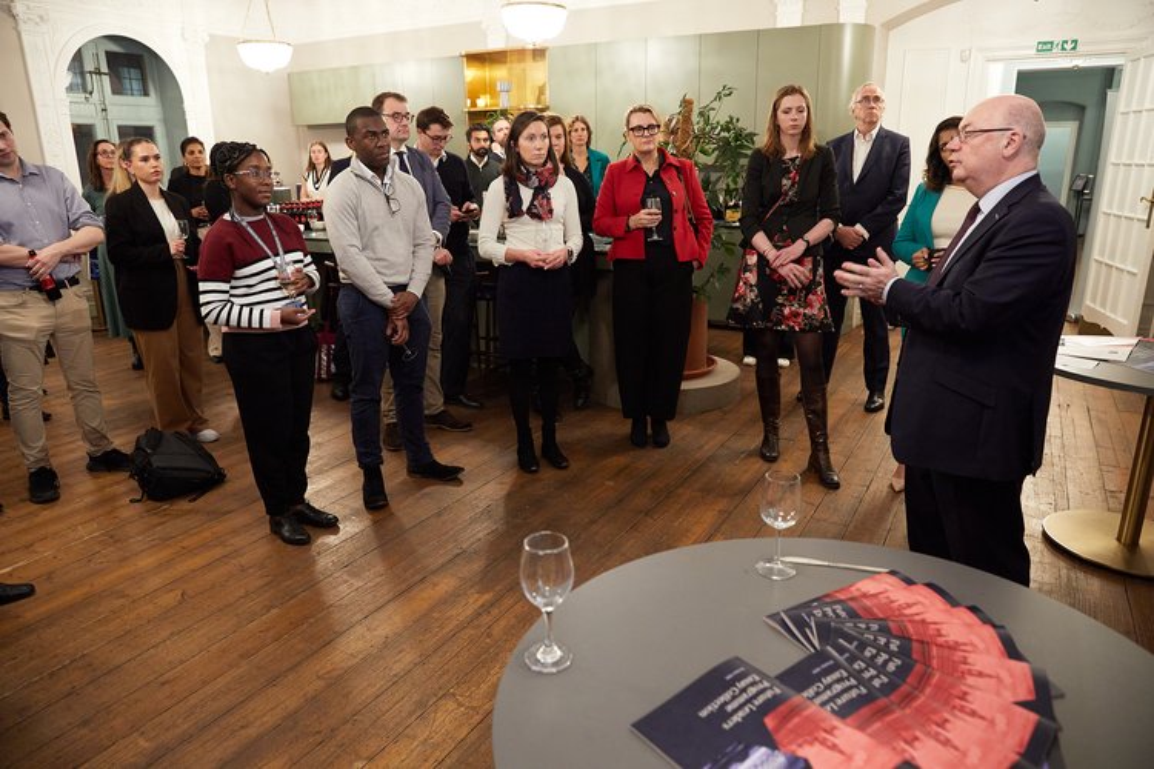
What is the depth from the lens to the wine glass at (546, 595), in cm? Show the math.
Edge pixels: (546, 530), (546, 673)
Actual span across the line of sight ≈ 22.9 cm
Span in pixels = 673 - 530 = 143 px
Focal length ≈ 770 px
Distance = focal length · actual span / span in pixels = 770 · 22.9 / 143 = 123.3 cm
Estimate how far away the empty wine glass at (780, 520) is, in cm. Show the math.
Edge pixels: (782, 469), (774, 580)
Actual span across the line of sight ≈ 22.0 cm
Span in pixels = √((782 - 774)² + (580 - 469)²) = 111 px
Distance = focal length · actual span / span in pixels = 770 · 22.0 / 111 = 152.6 cm
